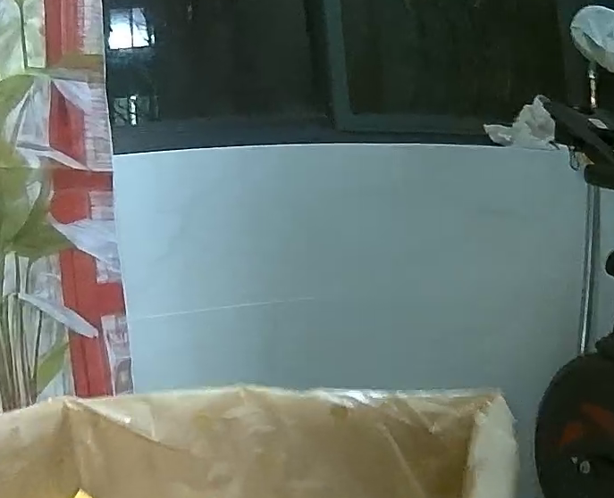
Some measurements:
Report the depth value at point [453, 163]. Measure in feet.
4.8 feet

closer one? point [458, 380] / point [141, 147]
point [141, 147]

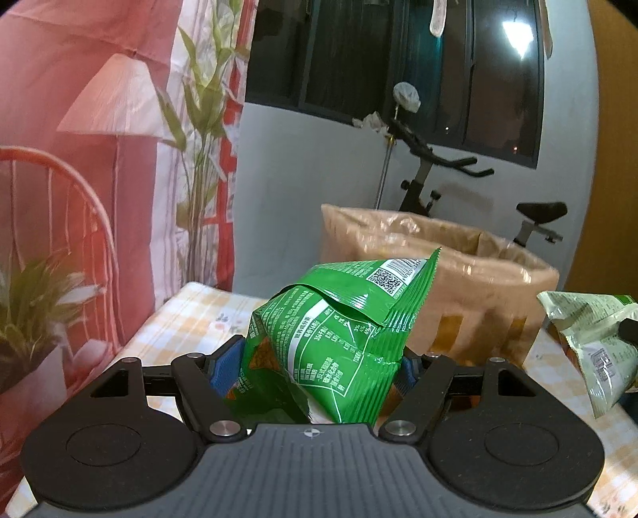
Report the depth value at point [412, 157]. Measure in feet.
5.4 feet

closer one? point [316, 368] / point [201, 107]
point [316, 368]

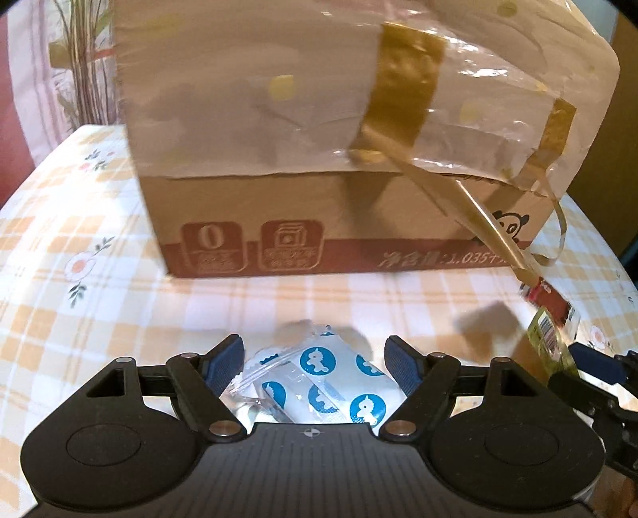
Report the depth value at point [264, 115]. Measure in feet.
0.4 feet

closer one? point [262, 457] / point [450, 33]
point [262, 457]

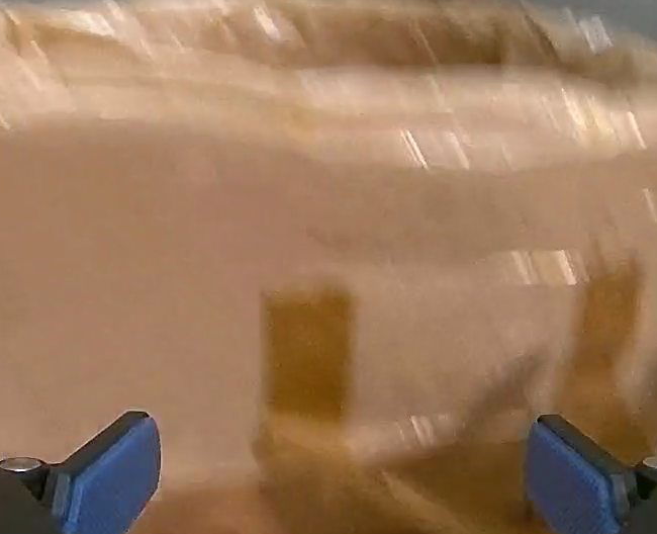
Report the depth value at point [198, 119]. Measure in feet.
0.6 feet

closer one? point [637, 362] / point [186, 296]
point [186, 296]

